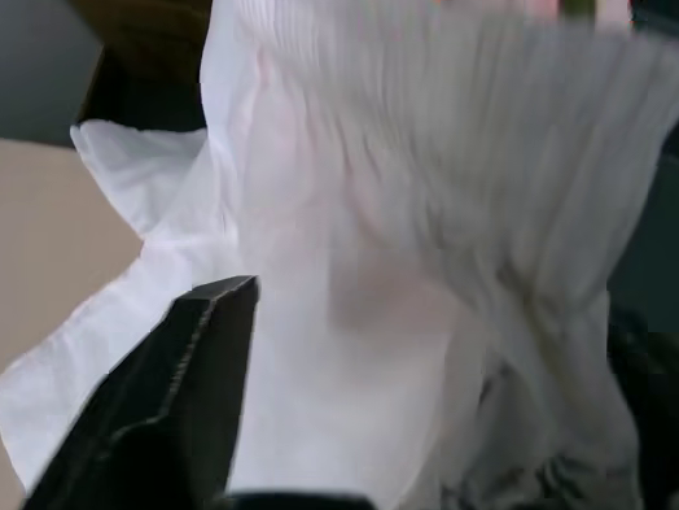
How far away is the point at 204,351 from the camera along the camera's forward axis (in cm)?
7.1

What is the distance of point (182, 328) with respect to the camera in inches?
2.87

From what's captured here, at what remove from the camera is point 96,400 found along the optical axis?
0.064 m

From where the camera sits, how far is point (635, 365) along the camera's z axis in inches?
2.72

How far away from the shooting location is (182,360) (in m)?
0.067

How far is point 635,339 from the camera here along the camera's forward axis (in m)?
0.070

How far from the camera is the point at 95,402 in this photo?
0.063m

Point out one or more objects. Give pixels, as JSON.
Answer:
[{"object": "gathered waistband", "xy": [436, 75]}]

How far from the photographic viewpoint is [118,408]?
62 mm
